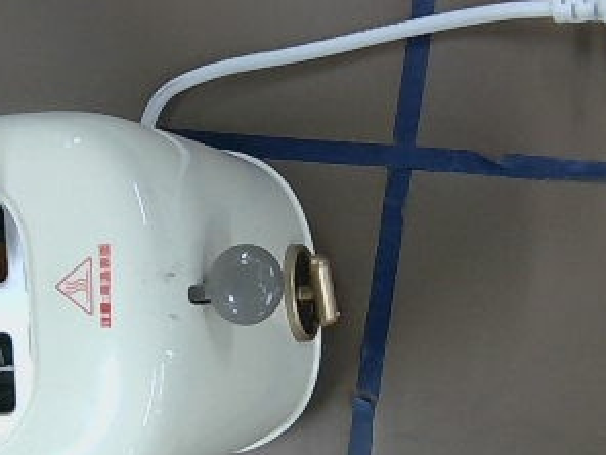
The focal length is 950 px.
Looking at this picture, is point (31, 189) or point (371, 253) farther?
point (371, 253)

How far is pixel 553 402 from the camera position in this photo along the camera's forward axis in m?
0.395

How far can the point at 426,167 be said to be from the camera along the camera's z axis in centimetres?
41.6

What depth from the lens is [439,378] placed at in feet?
1.341

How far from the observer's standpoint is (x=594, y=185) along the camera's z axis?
1.302 feet

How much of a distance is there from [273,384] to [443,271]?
9.8 cm

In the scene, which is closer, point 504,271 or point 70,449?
point 70,449

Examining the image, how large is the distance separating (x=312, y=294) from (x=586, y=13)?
152 millimetres

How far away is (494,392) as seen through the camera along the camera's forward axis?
40.2 cm

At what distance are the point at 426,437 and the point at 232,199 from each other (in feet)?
0.473

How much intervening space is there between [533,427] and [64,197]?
0.723ft

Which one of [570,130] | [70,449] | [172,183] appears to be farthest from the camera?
[570,130]

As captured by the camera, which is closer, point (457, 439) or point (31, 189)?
point (31, 189)

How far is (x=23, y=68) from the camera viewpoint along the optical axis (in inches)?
18.79

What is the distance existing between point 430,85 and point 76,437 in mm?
223

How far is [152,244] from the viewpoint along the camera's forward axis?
28.0 cm

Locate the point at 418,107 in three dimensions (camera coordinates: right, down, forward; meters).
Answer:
(0.049, -0.051, 0.419)

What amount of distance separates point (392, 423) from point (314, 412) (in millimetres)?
35

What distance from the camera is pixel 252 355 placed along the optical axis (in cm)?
32.6

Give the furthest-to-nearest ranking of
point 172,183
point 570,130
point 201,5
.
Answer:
point 201,5 > point 570,130 > point 172,183

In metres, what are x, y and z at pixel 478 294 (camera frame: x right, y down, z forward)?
(0.072, 0.028, 0.407)

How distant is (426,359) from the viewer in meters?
0.411

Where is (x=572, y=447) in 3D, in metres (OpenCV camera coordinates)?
(0.107, 0.089, 0.392)
